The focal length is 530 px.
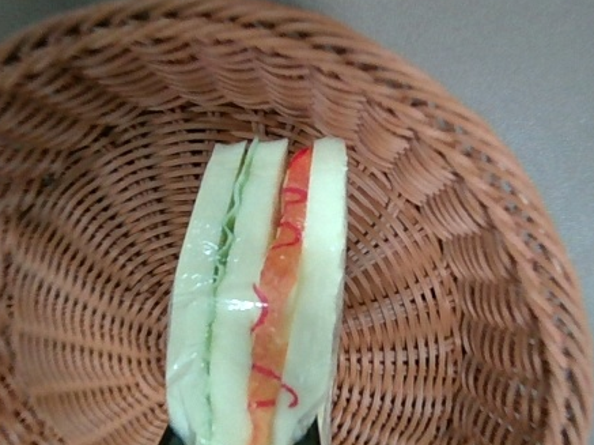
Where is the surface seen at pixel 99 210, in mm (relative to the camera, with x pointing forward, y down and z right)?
(237, -5, -88)

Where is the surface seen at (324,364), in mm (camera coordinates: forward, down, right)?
(135, 36, 7)

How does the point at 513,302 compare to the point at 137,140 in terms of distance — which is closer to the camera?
the point at 513,302

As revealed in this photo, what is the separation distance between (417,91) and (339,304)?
0.239ft

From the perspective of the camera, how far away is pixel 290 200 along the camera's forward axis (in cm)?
14.9

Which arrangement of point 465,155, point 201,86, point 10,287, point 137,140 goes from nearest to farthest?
point 465,155
point 201,86
point 137,140
point 10,287

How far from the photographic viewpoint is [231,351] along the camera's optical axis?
133 mm

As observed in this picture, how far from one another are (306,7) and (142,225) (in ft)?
0.385

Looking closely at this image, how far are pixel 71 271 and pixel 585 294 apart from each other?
23.2 centimetres

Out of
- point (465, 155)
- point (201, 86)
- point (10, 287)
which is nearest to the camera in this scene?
point (465, 155)

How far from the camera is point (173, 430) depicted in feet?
0.439

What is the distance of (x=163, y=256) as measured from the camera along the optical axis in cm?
23.8

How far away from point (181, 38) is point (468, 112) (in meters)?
0.098

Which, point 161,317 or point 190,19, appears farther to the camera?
point 161,317

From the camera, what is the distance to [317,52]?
16.9cm

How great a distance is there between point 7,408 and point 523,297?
0.800ft

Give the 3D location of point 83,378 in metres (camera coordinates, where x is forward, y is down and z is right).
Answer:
(0.257, 0.075, -0.103)

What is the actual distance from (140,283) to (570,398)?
0.180 meters

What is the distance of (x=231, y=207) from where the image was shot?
15.0cm

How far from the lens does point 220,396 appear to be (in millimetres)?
130

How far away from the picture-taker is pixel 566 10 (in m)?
0.204

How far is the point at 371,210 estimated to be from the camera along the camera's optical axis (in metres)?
0.218
